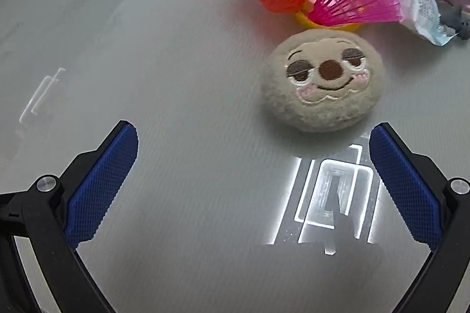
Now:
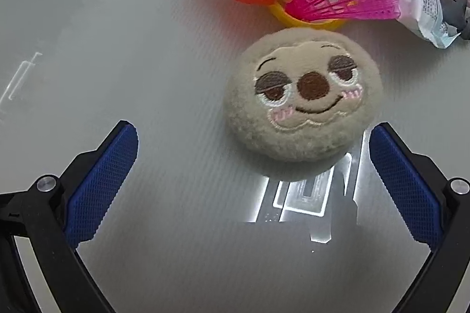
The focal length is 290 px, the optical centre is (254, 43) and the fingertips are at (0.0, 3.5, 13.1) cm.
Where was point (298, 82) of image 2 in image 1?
[319, 67]
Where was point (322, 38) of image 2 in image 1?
[337, 36]
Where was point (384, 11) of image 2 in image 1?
[387, 15]
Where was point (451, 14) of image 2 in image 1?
[449, 17]
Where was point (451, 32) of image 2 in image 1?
[450, 33]
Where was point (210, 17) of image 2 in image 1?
[243, 23]
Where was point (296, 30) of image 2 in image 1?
[317, 31]
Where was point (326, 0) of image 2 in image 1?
[340, 8]
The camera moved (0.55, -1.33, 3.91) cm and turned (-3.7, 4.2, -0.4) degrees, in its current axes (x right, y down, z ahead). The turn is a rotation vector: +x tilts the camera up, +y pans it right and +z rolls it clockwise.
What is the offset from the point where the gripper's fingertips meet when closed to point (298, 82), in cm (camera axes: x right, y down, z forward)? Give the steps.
Match in image 1: (319, 67)
Lens distortion: small
With the camera's turn undone = (319, 67) rotated by (3.7, -4.2, 0.4) degrees = (297, 48)
Disparity in y = 48 - 82 = -34 px
Pixels from centre = 48 - 43 = 5 px
Depth = (focal length · move down - pixels from centre · move ahead) / disparity = (290 · (-1.33) - 5 · 3.91) / (-34) = (-385.7 - 19.55) / (-34) = -405.25 / (-34) = 11.9 cm
Right of the camera = (x - centre x) · depth / focal length = (298 - 254) · 11.9 / 290 = 1.8 cm
Down from the camera = (y - centre y) · depth / focal length = (82 - 43) · 11.9 / 290 = 1.6 cm
From the fingertips = (right, down, depth) - fingertips = (1.8, 1.6, 11.9) - (0.0, 3.5, 13.1) = (1.8, -1.9, -1.2) cm
Between the fingers? no
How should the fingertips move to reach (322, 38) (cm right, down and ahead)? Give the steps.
Match in image 1: (337, 36)
Lens distortion: small
With the camera's turn undone = (337, 36) rotated by (3.7, -4.2, 0.4) degrees = (315, 18)
Disparity in y = 18 - 38 = -20 px
Pixels from centre = 18 - 43 = -25 px
Depth = (focal length · move down - pixels from centre · move ahead) / disparity = (290 · (-1.33) - (-25) · 3.91) / (-20) = (-385.7 - (-97.75)) / (-20) = -287.95 / (-20) = 14.4 cm
Right of the camera = (x - centre x) · depth / focal length = (322 - 254) · 14.4 / 290 = 3.4 cm
Down from the camera = (y - centre y) · depth / focal length = (38 - 43) · 14.4 / 290 = -0.2 cm
From the fingertips = (right, down, depth) - fingertips = (3.4, -0.2, 14.4) - (0.0, 3.5, 13.1) = (3.4, -3.7, 1.3) cm
Between the fingers? no
